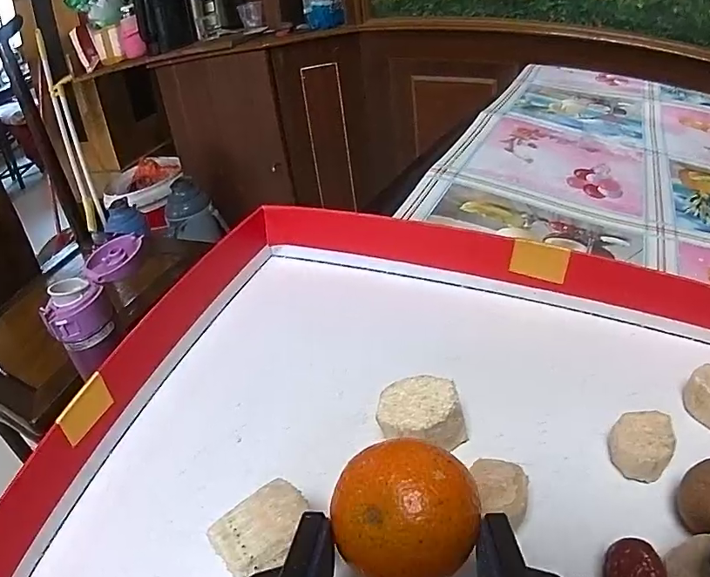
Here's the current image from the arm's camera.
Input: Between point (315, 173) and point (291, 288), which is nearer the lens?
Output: Point (291, 288).
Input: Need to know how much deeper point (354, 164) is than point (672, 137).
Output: 1.09 meters.
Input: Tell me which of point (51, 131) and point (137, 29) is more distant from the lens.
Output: Point (51, 131).
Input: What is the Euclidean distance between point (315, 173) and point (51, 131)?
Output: 1.08 meters.
